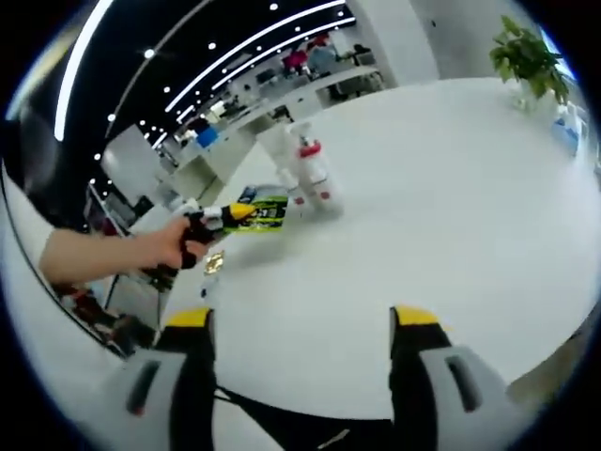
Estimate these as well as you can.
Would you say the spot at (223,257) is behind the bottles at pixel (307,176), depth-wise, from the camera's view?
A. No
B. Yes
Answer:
B.
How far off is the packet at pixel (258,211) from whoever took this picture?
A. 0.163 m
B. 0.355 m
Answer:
B.
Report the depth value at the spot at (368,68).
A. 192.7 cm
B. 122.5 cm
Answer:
A.
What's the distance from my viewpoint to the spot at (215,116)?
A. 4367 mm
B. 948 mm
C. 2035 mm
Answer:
A.
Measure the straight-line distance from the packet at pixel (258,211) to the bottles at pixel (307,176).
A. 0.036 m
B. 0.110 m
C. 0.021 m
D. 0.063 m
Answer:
B.
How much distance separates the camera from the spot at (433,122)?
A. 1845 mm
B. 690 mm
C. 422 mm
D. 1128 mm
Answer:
C.
